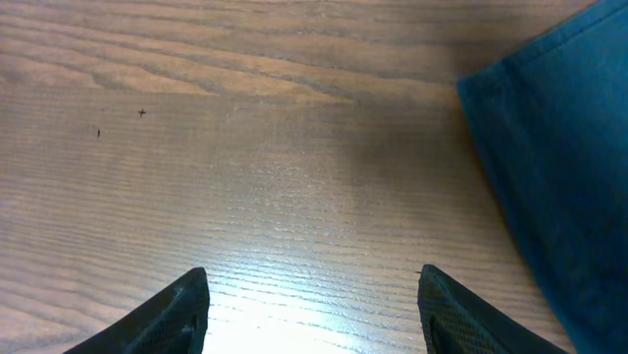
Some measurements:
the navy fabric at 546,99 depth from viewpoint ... 8.1 inches.
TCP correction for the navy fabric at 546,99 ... 6.0 inches to the right, 1.2 inches up.
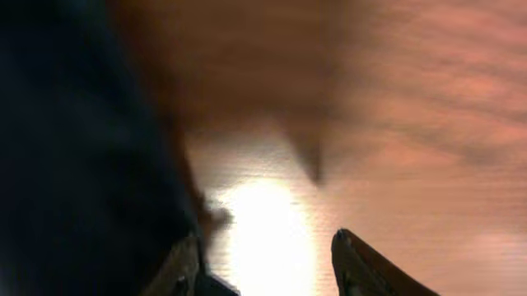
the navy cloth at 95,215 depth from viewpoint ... 4.0 inches.
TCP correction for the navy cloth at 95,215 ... 2.5 inches to the left, 0.2 inches up.
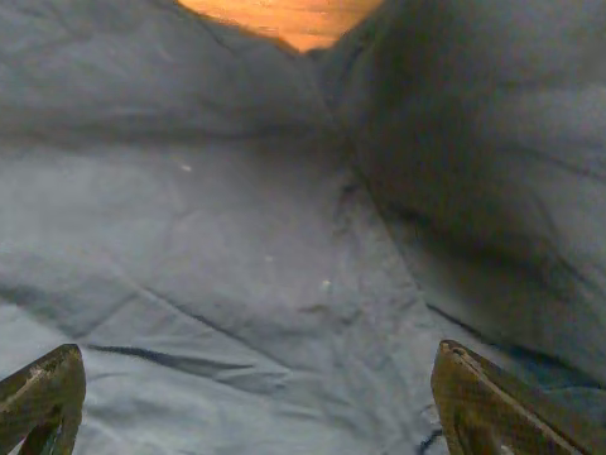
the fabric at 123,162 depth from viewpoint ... 10.3 inches.
